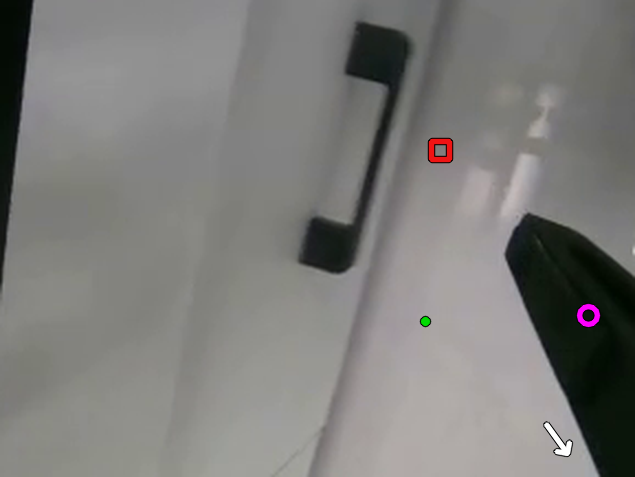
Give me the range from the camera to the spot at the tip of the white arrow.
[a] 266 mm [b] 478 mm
b
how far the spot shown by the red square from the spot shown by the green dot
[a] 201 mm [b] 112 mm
b
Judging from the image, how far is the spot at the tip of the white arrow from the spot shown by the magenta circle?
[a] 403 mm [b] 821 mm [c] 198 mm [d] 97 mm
a
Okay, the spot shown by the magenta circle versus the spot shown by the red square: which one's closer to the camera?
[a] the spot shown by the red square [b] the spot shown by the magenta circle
b
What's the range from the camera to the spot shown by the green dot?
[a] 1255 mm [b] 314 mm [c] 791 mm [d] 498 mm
d
